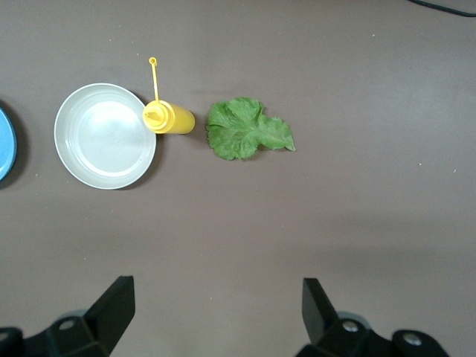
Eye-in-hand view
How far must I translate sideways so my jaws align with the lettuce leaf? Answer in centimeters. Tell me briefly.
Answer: Close to 1.3 cm right.
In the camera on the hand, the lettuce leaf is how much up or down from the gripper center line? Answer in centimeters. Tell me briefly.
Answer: Just 11.4 cm up.
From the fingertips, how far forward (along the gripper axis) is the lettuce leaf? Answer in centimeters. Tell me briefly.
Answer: Approximately 38.8 cm.
